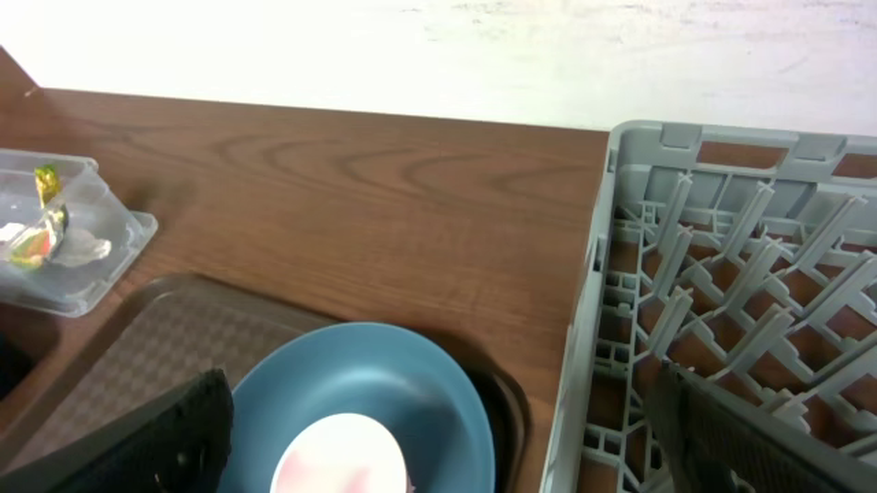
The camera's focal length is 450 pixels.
Question: How long is a straight line from the fingertips to the light-blue bowl near <366, 369>? Report lengths in metres. Reply in plain English.
Answer: The gap between the jaw tips and the light-blue bowl near <366, 369> is about 0.271 m.

